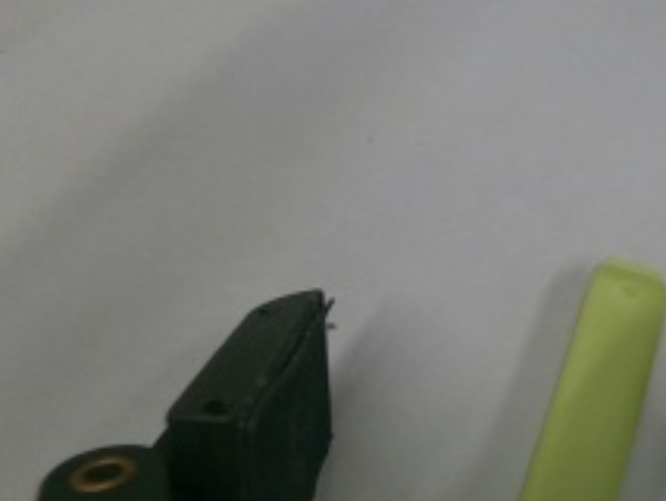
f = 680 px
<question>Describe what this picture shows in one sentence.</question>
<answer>A dark, blocky part with a brass-coloured ring beside it and a yellow-green bar at the right are seen against a plain pale grey surface.</answer>
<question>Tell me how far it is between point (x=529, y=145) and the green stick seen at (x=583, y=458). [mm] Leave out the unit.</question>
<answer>65</answer>
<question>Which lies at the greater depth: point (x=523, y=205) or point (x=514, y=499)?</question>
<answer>point (x=523, y=205)</answer>
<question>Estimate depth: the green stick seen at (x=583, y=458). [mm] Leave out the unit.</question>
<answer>93</answer>
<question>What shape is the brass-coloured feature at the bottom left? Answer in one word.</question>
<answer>Ring</answer>
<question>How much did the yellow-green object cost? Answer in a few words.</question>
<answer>Can't tell from the photo</answer>
